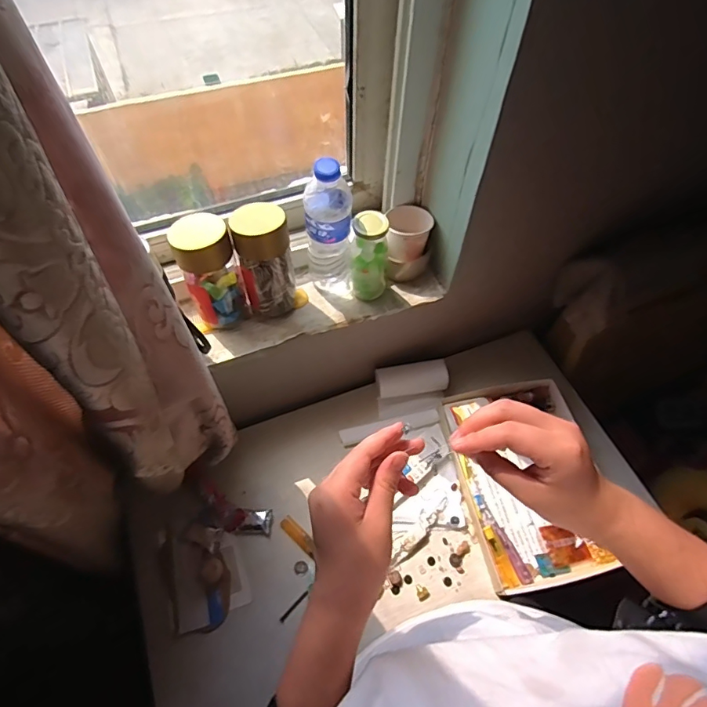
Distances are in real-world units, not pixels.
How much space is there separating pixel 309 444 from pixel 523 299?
0.468 metres

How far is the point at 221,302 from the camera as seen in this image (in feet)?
2.113

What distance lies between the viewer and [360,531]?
0.321 metres

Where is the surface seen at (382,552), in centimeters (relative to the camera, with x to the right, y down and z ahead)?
(2.1, 13.9, 32.5)

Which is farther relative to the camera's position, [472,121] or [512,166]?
[512,166]

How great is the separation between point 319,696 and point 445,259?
564 mm

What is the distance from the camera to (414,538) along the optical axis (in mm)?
704

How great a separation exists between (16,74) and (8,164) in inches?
2.51

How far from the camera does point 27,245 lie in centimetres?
24.6

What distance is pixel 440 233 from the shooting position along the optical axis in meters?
0.699

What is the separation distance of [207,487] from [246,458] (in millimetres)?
79

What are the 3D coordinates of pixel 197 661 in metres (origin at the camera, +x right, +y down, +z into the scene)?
(-0.212, 0.416, 0.630)

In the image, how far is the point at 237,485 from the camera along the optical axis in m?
0.750

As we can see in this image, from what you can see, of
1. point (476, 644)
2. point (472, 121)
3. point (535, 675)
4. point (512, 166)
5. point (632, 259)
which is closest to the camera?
point (535, 675)

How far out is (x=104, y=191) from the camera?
325mm

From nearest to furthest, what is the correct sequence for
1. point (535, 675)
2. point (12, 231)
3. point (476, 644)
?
point (12, 231), point (535, 675), point (476, 644)

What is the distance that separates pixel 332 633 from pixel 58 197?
31.6 cm

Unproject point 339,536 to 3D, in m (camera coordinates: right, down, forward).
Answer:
(-0.009, 0.126, 0.320)

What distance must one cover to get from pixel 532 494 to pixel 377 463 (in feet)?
0.376

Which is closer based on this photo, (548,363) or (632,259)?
(548,363)

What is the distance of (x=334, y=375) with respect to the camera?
82.5cm

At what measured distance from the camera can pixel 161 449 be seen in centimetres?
51.9

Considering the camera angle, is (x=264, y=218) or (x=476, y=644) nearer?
(x=476, y=644)
